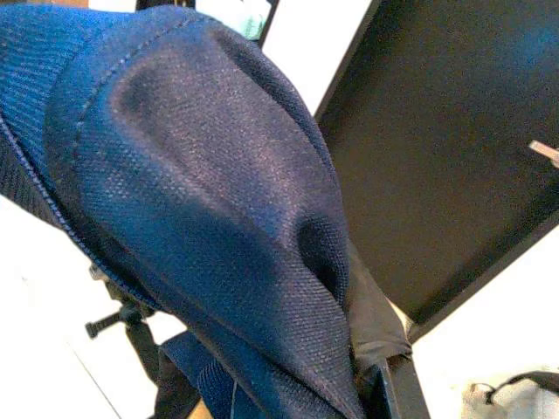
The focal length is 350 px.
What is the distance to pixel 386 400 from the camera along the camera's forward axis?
69mm

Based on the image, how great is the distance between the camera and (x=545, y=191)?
0.919m

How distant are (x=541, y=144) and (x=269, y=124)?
3.477ft

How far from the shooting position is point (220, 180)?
0.062 metres

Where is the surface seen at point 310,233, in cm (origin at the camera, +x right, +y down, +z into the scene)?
(0.6, 0.5, 6.8)

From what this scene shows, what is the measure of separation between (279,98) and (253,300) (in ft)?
0.135

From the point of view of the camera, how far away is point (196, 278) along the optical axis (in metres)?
0.060

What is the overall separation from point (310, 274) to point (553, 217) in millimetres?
1016

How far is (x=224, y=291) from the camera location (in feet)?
0.199

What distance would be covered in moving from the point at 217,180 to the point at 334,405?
0.046 meters

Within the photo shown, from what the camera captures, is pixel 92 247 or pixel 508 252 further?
pixel 508 252

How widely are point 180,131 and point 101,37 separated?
2.1 cm

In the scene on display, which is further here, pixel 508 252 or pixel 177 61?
pixel 508 252

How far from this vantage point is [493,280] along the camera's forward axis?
0.950m

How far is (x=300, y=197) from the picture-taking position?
6.7 cm

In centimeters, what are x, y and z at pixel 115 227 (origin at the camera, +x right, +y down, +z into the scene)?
(-2.8, 0.4, 6.0)

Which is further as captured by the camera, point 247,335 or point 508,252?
point 508,252

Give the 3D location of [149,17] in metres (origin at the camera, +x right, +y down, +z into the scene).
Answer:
(-0.023, -0.034, 0.064)

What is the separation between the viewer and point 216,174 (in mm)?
62

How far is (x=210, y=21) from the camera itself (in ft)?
0.227

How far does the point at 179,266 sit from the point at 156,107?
0.090ft
